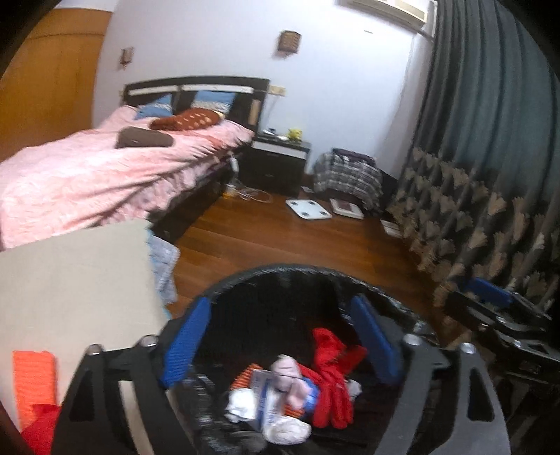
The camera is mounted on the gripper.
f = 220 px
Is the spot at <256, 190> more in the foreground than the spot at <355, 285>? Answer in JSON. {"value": false}
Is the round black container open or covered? It is open at the top.
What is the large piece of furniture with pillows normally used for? It is used for sleeping.
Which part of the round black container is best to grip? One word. Rim
